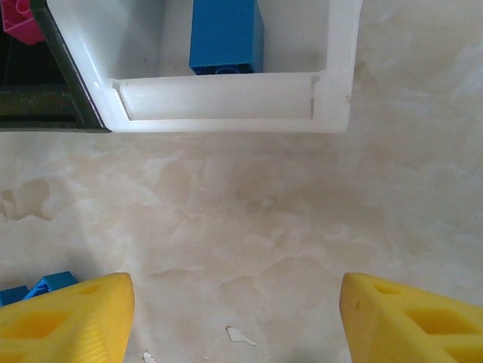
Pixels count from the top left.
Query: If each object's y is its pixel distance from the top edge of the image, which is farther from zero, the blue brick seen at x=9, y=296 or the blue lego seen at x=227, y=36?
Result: The blue brick.
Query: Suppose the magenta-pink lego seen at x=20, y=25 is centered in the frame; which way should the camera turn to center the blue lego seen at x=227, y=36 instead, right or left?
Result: Right.
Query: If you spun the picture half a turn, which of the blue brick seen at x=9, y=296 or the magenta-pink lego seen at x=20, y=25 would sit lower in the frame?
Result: The magenta-pink lego.
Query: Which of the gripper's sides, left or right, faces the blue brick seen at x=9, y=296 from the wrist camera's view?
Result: Left.
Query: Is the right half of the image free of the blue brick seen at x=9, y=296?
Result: Yes.
